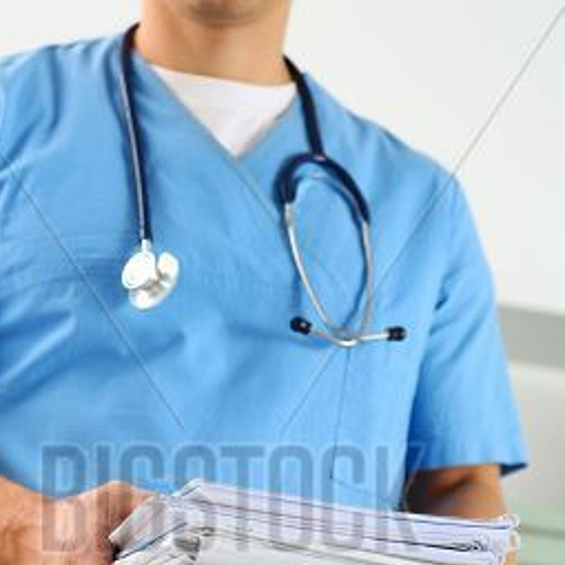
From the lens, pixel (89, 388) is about 1.60 m away.
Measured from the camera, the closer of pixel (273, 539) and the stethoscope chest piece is pixel (273, 539).
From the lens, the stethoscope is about 1.63 m away.
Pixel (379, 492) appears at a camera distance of 1.67 m.
